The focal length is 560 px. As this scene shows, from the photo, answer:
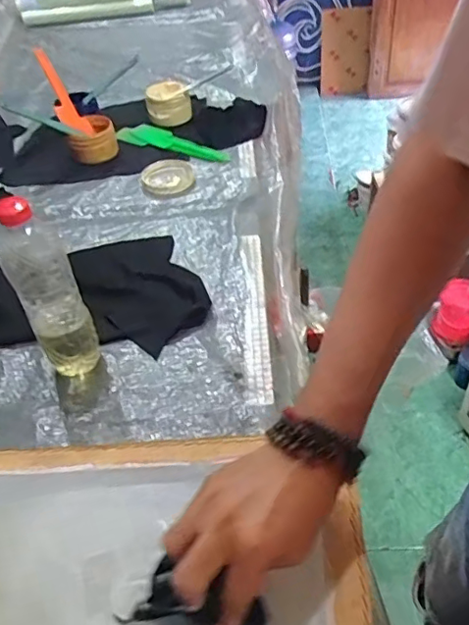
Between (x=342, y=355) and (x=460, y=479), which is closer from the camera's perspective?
(x=342, y=355)

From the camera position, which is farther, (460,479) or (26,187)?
(460,479)

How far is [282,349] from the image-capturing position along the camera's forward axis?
0.75 metres

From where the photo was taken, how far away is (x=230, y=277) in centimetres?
80.1

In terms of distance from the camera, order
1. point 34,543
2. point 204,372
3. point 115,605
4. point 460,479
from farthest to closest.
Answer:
1. point 460,479
2. point 204,372
3. point 34,543
4. point 115,605

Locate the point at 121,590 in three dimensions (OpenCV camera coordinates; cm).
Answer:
(-8.5, 20.9, 42.3)

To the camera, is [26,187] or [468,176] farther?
[26,187]

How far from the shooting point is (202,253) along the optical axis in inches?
33.41

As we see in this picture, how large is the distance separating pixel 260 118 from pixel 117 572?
3.037 ft

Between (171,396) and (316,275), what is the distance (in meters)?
1.56

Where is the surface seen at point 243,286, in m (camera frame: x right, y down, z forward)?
(0.013, -0.037, 0.783)

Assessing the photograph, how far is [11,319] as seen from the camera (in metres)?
0.74

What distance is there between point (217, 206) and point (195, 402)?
417mm

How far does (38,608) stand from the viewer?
1.380ft

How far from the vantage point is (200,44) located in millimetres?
1498

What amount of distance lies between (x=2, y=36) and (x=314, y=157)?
5.049 ft

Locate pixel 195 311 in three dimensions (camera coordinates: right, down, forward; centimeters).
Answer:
(-5.0, -0.1, 73.4)

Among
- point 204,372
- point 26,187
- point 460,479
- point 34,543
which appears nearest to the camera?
point 34,543

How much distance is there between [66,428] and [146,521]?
20.4cm

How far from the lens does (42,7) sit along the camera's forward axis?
1.73 m

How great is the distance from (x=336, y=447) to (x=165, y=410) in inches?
11.58

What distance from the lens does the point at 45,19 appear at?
66.67 inches

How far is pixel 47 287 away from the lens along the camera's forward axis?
626mm
